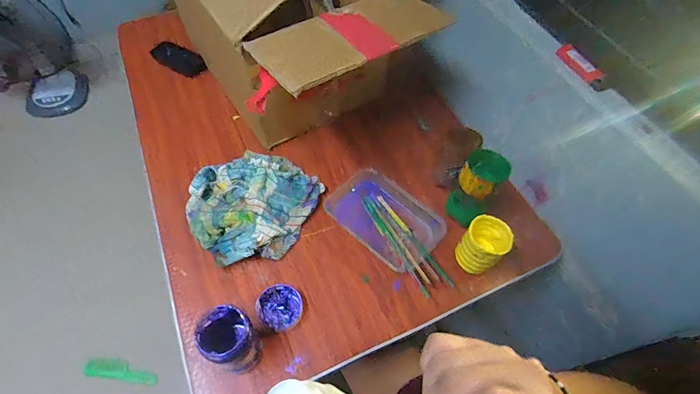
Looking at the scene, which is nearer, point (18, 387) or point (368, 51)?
point (368, 51)

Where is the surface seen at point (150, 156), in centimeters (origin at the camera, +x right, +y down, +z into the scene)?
(-33.0, -6.7, 61.9)

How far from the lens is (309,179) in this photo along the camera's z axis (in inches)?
22.10

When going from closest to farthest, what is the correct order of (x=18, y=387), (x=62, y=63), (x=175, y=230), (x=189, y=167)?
(x=175, y=230)
(x=189, y=167)
(x=18, y=387)
(x=62, y=63)

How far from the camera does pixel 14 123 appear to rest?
4.688 ft

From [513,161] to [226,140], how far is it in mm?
481

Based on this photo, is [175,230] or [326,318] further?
[175,230]

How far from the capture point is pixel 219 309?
1.346ft

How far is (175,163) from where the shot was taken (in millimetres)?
621

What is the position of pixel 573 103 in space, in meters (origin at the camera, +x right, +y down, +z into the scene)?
(0.283, -0.118, 0.474)

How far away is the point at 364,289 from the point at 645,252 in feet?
1.17

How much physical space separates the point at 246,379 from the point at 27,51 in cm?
167.5

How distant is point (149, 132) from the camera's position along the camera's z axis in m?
0.65

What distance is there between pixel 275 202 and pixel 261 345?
7.82 inches

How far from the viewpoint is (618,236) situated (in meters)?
0.49

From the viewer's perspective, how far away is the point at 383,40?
18.94 inches

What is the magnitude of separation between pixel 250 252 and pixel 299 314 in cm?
10.7

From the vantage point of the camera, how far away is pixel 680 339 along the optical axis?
385 mm

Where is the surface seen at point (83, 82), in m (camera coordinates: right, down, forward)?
(-1.107, -0.475, 1.555)

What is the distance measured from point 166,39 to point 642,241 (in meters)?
0.92

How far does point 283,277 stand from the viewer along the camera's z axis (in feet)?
1.70

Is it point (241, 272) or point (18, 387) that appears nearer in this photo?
point (241, 272)

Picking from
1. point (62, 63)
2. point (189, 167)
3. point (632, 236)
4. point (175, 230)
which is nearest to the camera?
point (632, 236)
